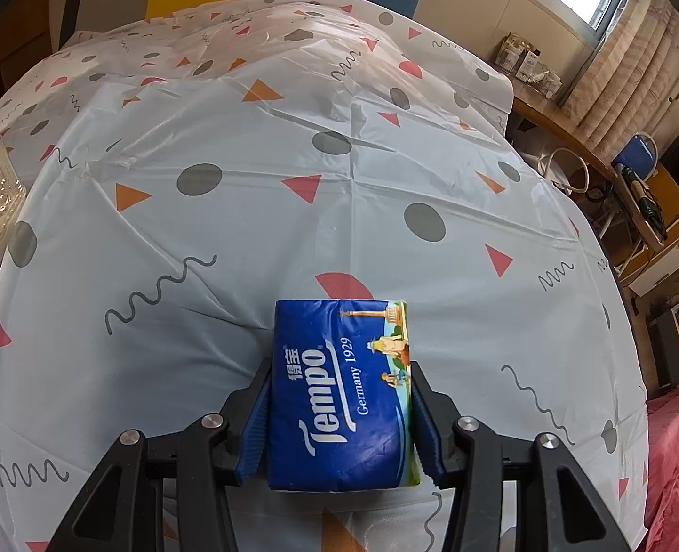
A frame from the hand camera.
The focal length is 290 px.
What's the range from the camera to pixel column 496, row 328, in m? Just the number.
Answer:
0.15
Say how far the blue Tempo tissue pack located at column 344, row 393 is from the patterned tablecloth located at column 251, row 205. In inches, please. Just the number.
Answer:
5
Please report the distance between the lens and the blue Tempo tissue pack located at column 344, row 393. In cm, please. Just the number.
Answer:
9
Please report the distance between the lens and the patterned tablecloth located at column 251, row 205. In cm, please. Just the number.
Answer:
16
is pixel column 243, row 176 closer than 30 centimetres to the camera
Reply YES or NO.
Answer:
YES.
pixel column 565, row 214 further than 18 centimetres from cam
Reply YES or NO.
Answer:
YES.
